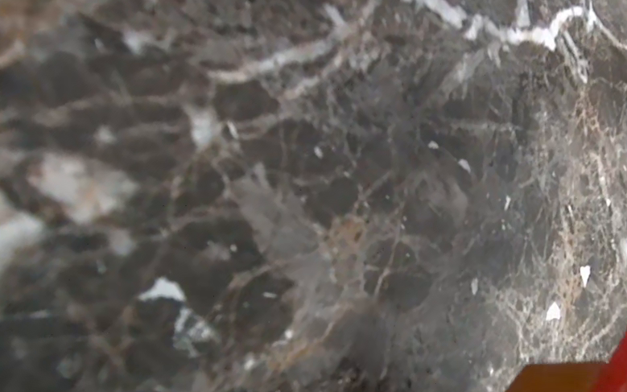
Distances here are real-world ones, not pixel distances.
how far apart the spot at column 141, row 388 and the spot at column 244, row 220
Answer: 2.9 cm.
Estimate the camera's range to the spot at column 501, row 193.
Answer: 14.8 cm.
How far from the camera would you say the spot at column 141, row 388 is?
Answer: 8.3 cm.
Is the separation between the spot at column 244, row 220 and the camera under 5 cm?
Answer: No.
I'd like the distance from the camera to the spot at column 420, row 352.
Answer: 11.6 cm.
